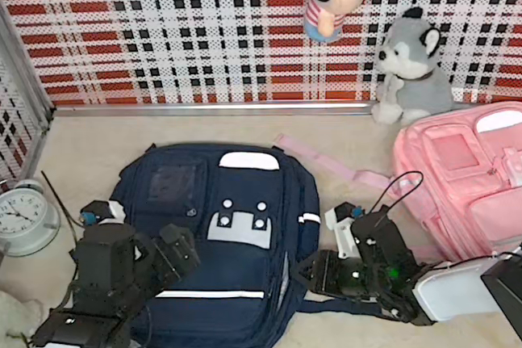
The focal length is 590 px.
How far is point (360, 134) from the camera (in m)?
1.209
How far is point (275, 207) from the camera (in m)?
1.029
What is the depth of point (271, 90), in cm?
128.1
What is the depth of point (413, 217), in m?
1.014
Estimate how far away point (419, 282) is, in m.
0.744
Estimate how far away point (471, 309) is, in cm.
66.8
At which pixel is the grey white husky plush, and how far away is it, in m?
(411, 88), 1.128 m
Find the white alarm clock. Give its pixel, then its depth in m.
(22, 218), 1.019 m
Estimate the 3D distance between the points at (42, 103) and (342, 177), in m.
0.646
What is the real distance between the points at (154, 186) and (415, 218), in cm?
46.7
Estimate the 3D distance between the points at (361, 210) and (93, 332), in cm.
46.4
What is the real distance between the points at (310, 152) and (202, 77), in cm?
29.4
